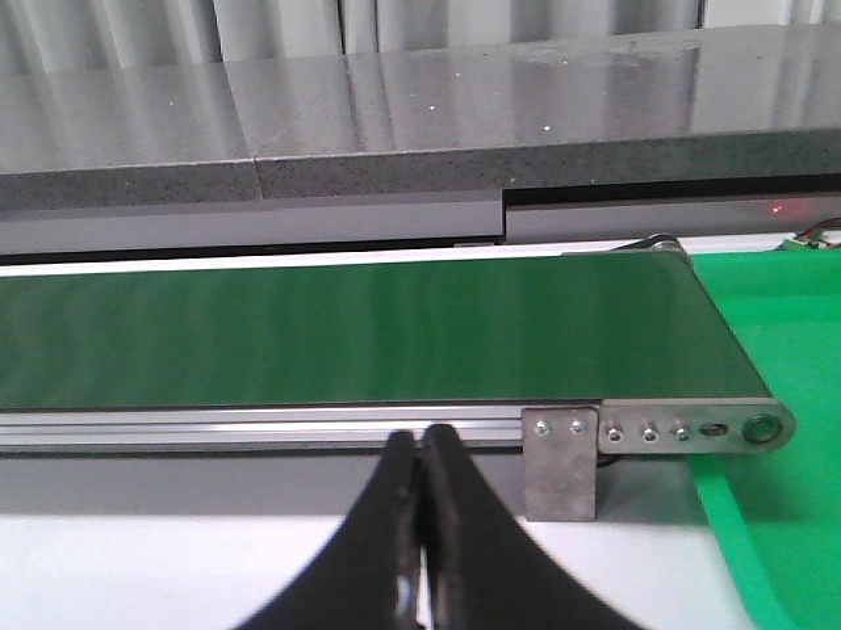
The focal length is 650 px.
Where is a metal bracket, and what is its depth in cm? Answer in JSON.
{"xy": [565, 460], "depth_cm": 30.5}
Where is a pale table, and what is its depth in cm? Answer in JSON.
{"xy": [159, 571], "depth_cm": 31.9}
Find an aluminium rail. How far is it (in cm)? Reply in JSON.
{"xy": [264, 423], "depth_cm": 31.6}
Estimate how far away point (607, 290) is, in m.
0.382
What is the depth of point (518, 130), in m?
0.605
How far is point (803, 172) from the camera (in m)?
0.550
